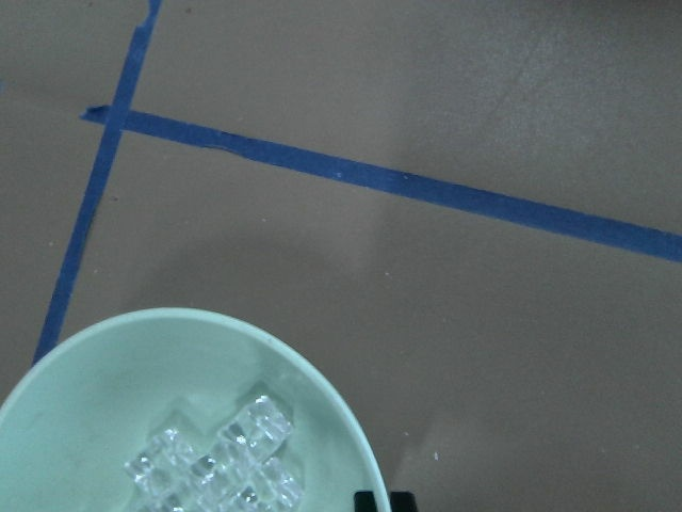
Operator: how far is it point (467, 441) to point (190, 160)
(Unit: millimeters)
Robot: Approximately 169 mm
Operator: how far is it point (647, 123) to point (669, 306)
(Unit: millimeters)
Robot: Approximately 71 mm
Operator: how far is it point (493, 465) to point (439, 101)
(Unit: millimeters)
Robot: Approximately 148 mm
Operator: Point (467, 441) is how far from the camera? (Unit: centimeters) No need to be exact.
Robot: Approximately 19 cm
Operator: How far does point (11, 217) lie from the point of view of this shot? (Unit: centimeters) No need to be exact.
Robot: Approximately 24 cm
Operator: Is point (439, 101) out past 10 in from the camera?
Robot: No
